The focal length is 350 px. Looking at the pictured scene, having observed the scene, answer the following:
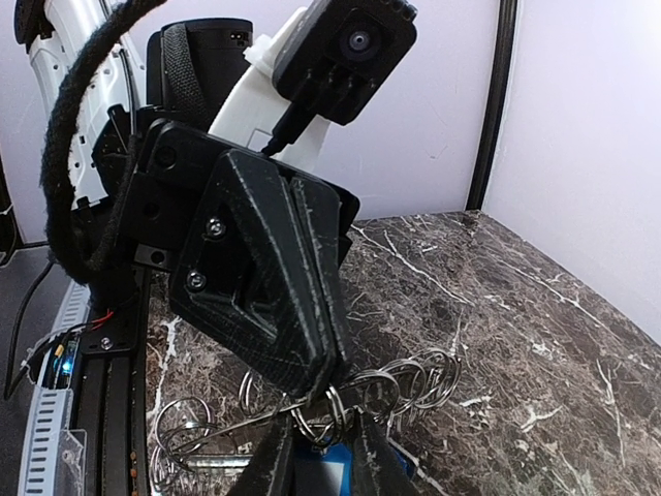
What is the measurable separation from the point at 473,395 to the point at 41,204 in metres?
0.711

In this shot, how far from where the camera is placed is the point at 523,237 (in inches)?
27.54

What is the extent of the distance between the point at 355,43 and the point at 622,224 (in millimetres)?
634

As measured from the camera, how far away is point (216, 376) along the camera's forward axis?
1.082ft

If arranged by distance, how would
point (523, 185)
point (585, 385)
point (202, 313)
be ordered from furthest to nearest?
point (523, 185) > point (585, 385) > point (202, 313)

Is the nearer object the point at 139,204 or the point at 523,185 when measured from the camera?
the point at 139,204

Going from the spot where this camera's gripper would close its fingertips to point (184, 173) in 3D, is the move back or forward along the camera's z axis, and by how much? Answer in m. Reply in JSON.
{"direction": "forward", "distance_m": 0.021}

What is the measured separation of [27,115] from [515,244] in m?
0.923

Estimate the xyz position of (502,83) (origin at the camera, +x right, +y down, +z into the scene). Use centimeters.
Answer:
(41.3, -37.6, 67.1)

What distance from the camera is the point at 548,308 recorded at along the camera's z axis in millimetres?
459

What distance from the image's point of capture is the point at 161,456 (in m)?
0.244

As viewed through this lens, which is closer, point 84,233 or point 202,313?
point 202,313

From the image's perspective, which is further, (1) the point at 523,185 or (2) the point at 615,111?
(1) the point at 523,185

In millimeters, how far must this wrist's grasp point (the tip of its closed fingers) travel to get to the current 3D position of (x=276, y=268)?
49

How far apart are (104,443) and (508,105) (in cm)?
90.9

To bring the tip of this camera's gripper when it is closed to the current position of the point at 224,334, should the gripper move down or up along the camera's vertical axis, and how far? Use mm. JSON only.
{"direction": "up", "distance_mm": 26}

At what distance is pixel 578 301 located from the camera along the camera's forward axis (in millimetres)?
477

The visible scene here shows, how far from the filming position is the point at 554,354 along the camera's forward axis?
37.4 centimetres

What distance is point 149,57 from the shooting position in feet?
0.588

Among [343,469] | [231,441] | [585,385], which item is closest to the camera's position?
[343,469]

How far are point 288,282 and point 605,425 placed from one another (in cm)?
41.9

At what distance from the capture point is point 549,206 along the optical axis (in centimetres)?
62.2

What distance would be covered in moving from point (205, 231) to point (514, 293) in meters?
0.511

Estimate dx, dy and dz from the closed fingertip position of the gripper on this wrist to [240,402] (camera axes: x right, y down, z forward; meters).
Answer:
(-0.076, 0.092, 0.213)

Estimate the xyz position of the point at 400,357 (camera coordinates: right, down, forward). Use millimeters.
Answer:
(88, 119, 373)

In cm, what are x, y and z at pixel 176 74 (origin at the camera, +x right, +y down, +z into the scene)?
(-7.8, -9.4, 16.6)

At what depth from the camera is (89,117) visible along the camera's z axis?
22.3cm
